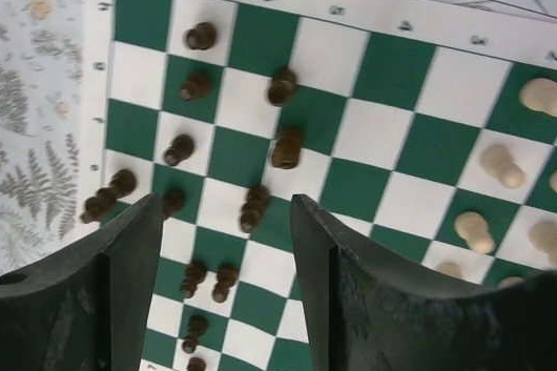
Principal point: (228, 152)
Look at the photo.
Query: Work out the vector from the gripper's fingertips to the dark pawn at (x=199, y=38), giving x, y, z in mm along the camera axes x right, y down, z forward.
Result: [-14, -80, 69]
